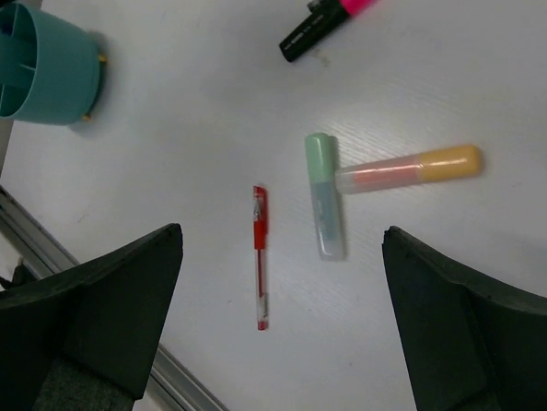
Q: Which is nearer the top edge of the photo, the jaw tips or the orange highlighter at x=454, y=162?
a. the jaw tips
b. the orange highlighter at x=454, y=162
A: b
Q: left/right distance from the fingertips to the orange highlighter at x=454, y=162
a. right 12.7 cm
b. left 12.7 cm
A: a
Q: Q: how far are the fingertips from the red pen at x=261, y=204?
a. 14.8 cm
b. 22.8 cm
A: b
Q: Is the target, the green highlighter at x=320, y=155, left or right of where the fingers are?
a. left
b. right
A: b
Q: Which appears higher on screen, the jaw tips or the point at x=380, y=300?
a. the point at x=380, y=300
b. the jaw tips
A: b
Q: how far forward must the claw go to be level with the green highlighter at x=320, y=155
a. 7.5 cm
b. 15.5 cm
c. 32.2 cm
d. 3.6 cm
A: b
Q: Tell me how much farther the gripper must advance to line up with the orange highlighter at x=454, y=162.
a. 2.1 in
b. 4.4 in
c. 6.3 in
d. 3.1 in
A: b
